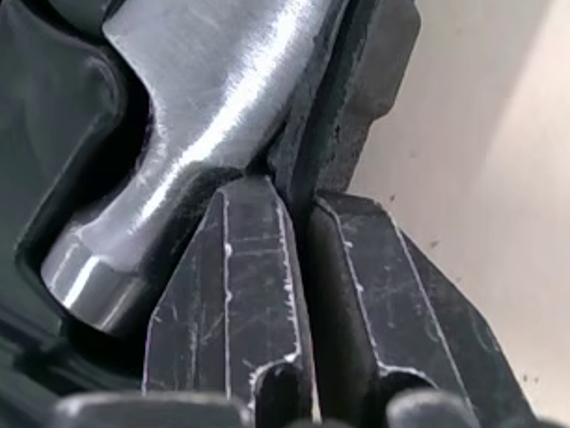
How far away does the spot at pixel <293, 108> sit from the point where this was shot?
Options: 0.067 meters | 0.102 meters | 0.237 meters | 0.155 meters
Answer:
0.102 meters
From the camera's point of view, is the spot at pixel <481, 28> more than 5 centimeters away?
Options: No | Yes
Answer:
Yes
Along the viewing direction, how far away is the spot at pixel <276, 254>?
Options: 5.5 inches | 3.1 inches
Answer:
3.1 inches
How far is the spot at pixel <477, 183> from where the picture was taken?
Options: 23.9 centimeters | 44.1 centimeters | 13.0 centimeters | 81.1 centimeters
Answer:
13.0 centimeters
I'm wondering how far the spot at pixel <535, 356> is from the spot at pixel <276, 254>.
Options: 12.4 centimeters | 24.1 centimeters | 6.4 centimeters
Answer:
6.4 centimeters
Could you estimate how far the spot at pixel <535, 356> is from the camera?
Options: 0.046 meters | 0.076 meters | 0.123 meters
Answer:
0.123 meters
